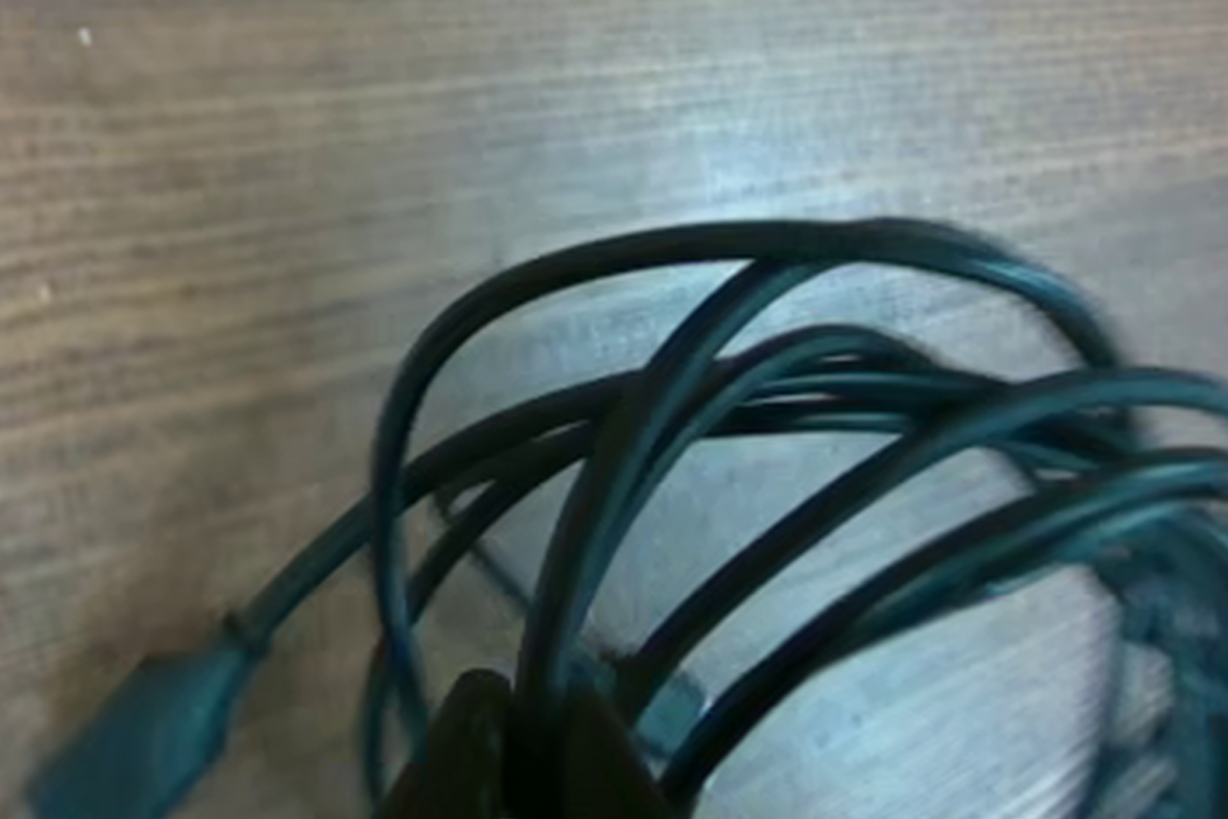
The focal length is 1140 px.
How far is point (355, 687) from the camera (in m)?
0.17
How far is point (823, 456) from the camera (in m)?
0.22
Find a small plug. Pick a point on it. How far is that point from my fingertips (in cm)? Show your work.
Where the fingertips would meet: pixel (529, 734), depth: about 9.5 cm
Small plug: pixel (124, 771), depth: about 14.5 cm
Forward = object depth - fingertip depth = 14.5 - 9.5 = 5.0 cm
Right of the fingertips: about -5.2 cm
Down from the fingertips: about 2.3 cm
Distance = sqrt(forward^2 + right^2 + down^2) = sqrt(5.0^2 + (-5.2)^2 + 2.3^2) = 7.6 cm
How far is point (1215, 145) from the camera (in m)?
0.28
